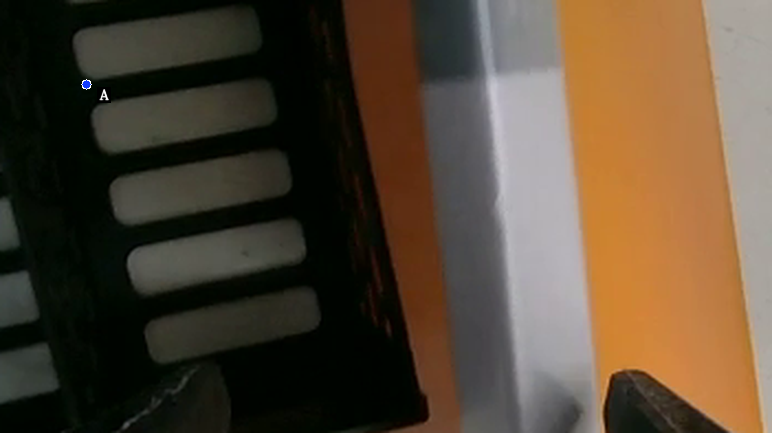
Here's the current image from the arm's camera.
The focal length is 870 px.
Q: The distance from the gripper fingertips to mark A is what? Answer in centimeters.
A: 18.5 centimeters in a straight line.
